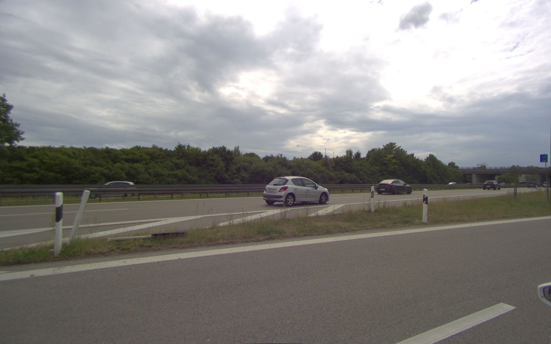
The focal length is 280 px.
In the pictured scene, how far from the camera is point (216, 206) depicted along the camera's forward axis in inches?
489

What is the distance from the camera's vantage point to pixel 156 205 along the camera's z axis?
12.6 metres

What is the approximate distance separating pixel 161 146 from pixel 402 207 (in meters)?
36.0

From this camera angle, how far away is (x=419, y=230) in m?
7.53

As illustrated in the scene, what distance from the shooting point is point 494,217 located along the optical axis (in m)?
10.2

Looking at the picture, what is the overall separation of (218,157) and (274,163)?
1153cm

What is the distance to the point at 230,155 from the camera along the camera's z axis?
148ft

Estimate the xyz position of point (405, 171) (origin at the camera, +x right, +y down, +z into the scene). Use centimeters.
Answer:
(3587, -78, 7902)

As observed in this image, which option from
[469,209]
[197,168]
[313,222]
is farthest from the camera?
[197,168]

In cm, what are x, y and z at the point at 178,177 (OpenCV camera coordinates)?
(-1305, 43, 3715)

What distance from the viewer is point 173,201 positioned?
14944 millimetres

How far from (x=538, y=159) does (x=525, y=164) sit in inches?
31.3

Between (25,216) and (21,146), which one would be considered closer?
(25,216)

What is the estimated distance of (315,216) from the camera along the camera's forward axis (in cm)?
927

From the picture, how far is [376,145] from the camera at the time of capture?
77.8 metres

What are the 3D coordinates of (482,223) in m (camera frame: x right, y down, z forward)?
(6.41, 1.48, 8.82)

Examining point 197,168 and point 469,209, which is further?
point 197,168

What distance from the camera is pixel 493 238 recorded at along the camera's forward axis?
688 centimetres

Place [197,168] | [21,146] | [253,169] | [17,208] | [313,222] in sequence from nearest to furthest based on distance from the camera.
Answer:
[313,222] < [17,208] < [21,146] < [197,168] < [253,169]

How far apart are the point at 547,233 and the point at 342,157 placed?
6106cm

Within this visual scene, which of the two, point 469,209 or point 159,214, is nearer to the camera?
point 159,214

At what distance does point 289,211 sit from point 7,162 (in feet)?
103

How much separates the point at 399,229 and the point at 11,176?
34599 millimetres
